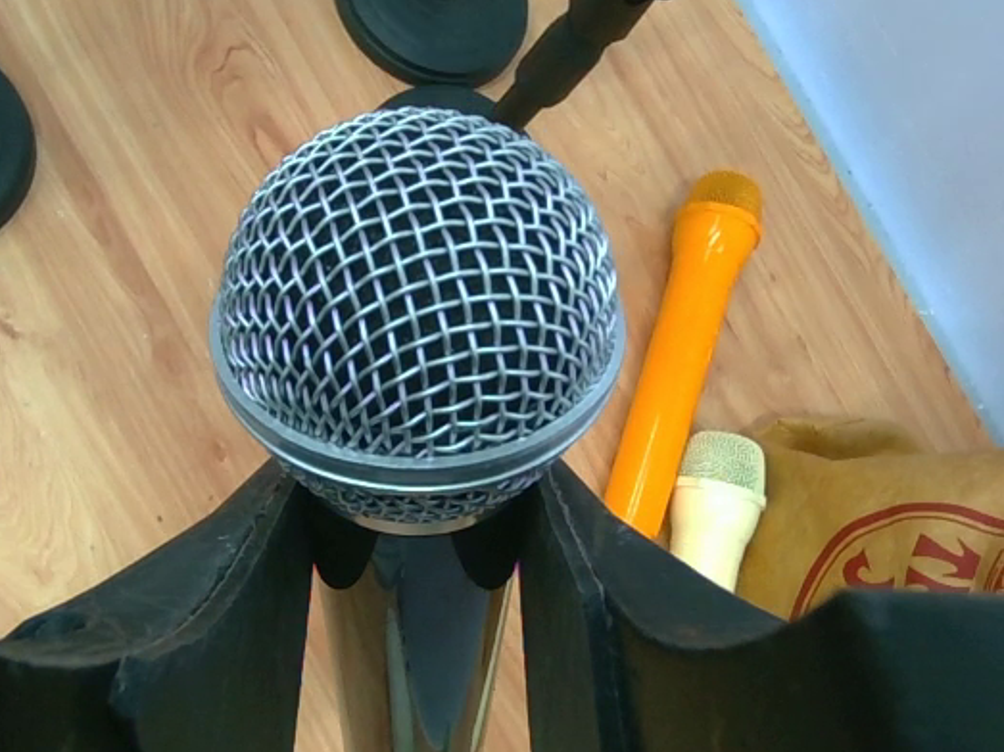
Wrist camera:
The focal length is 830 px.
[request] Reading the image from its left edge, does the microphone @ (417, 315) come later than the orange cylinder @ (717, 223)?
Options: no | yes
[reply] no
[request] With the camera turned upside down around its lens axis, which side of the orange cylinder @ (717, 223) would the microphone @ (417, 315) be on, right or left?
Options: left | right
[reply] right
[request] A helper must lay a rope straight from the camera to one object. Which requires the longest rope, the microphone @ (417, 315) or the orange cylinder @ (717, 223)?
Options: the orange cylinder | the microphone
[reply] the orange cylinder
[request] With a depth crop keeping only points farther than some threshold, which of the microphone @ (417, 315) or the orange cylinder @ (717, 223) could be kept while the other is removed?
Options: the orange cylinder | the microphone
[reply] the orange cylinder
